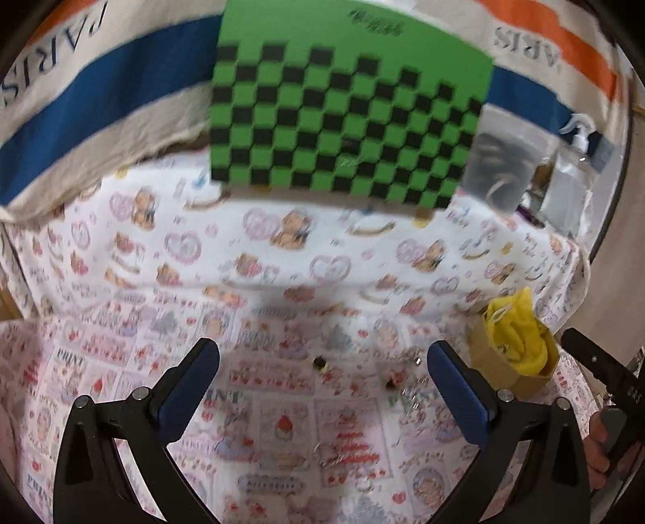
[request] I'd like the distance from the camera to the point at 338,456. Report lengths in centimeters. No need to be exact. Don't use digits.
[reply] Fourteen centimetres.
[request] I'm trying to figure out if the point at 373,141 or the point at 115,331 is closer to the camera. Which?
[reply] The point at 373,141.
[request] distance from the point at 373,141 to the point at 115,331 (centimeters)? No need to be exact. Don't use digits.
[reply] Twenty-nine centimetres.
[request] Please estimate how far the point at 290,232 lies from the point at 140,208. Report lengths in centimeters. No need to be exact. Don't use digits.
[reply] Thirteen centimetres.
